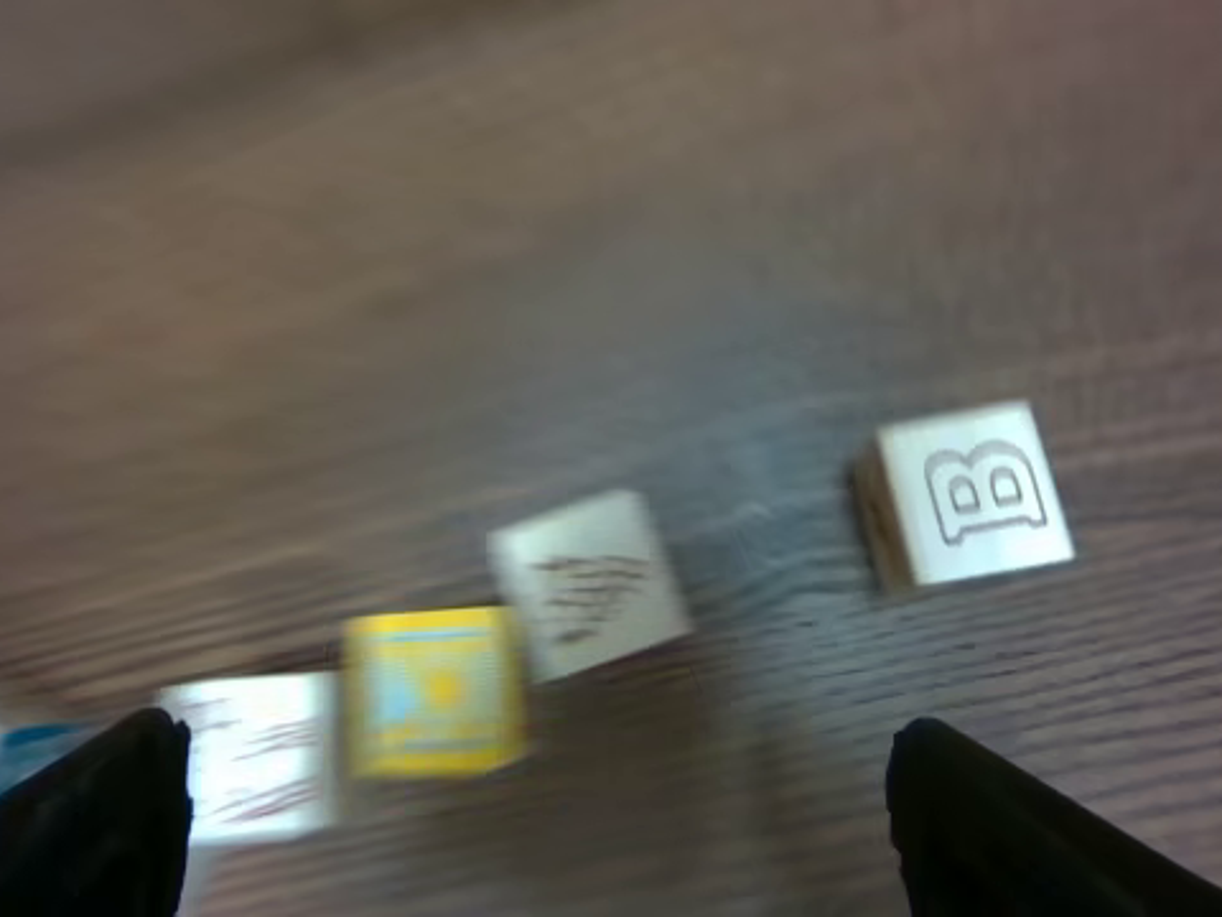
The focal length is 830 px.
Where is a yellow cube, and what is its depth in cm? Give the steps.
Pixel: (434, 689)
Edges: (429, 612), (440, 777)
Apparent size = sqrt((440 - 429)^2 + (777 - 612)^2) = 165 px
Physical size: about 3.2 cm
Depth = focal length * physical size / apparent size = 830 * 3.2 / 165 = 16.1 cm
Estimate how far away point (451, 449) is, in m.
0.208
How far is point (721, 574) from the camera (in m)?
0.191
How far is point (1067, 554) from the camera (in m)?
0.153
